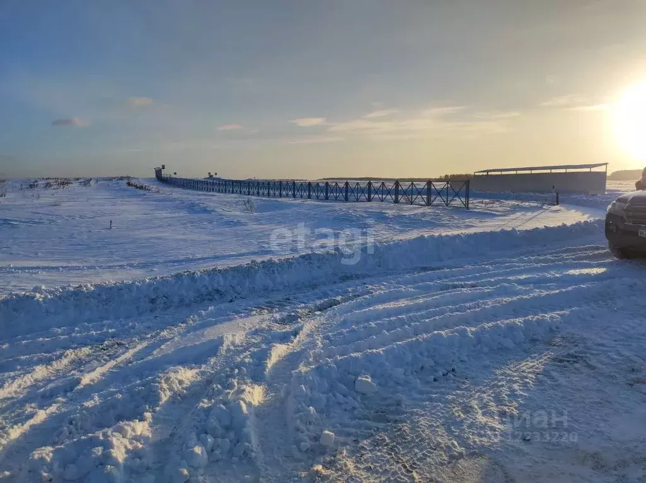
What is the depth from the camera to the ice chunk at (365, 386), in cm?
383.8
